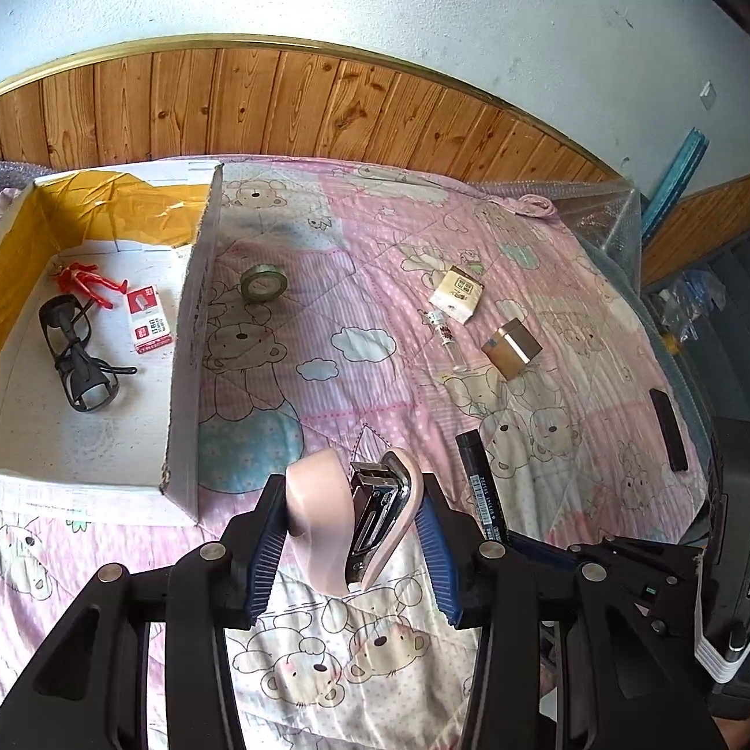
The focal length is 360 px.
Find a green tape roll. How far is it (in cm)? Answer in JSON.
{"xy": [263, 282], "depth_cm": 33.8}
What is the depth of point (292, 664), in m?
0.206
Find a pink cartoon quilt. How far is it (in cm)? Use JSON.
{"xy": [343, 366], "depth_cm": 34.7}
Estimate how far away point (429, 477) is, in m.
0.115
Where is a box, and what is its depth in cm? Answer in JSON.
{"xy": [510, 347], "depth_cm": 38.0}
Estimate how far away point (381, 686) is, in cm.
20.9
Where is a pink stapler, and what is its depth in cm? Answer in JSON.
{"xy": [346, 527], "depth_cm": 10.1}
